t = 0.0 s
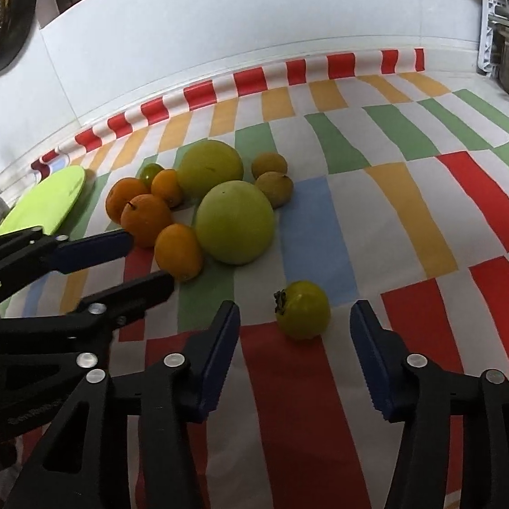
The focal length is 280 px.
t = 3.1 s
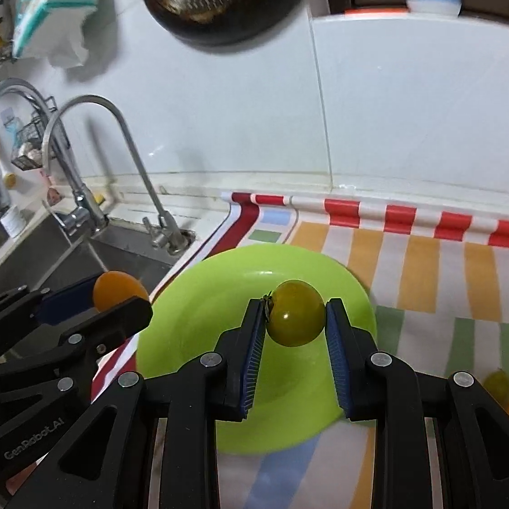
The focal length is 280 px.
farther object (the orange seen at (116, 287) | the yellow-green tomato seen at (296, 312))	orange
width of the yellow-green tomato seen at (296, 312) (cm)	2.3
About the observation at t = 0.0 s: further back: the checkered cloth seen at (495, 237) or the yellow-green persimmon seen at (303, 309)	checkered cloth
